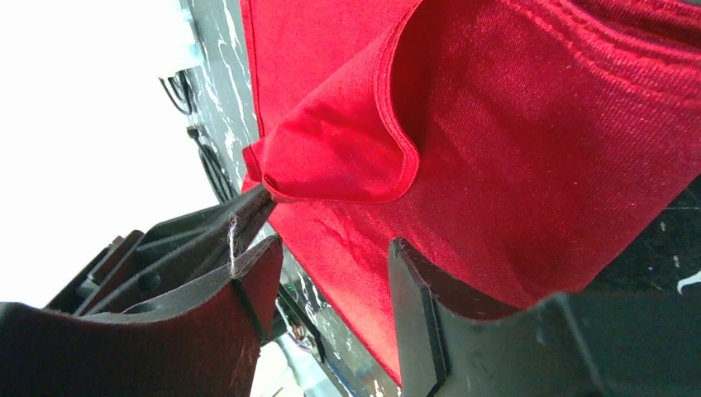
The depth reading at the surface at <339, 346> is 15.5 inches.
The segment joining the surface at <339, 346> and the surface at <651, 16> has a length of 15.2 inches.
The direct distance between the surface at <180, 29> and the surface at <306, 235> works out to 9.1 inches.
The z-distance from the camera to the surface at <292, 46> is 7.5 inches.
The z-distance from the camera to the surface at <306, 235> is 11.1 inches.
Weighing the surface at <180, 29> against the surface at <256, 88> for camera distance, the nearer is the surface at <256, 88>.
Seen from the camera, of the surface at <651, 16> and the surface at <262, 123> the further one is the surface at <262, 123>.
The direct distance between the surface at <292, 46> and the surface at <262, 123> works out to 3.8 inches.
